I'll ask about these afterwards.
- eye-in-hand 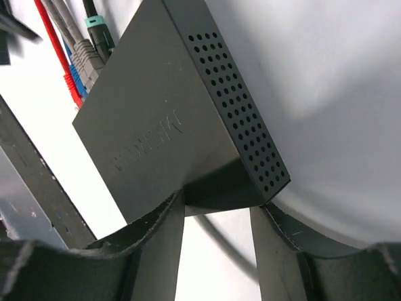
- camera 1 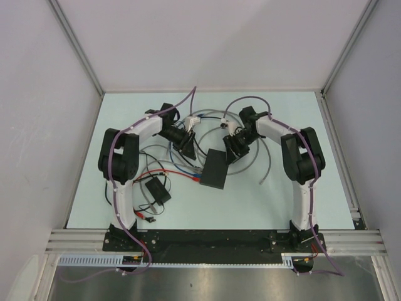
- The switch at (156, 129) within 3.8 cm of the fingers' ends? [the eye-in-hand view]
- Nope.
